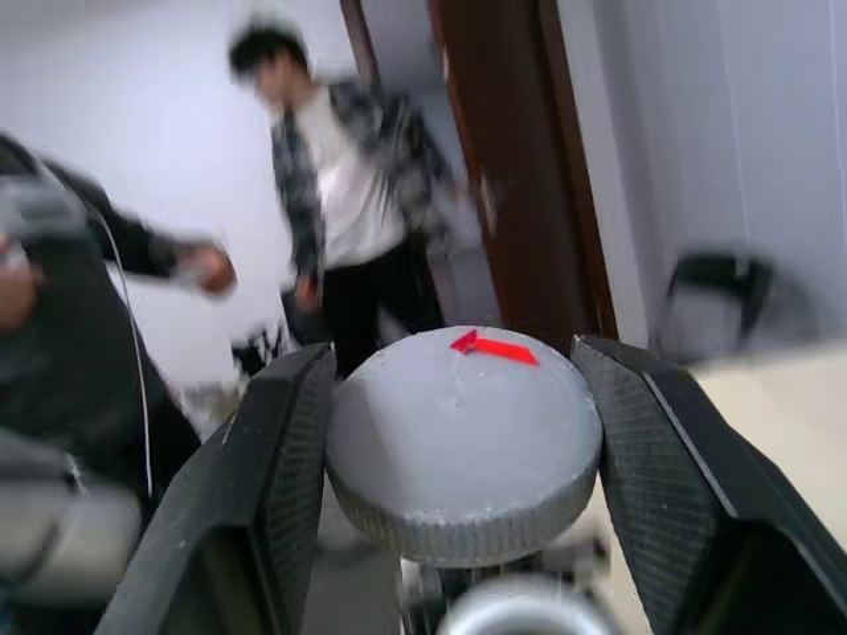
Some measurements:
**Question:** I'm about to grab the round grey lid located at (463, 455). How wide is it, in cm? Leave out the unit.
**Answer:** 4.4

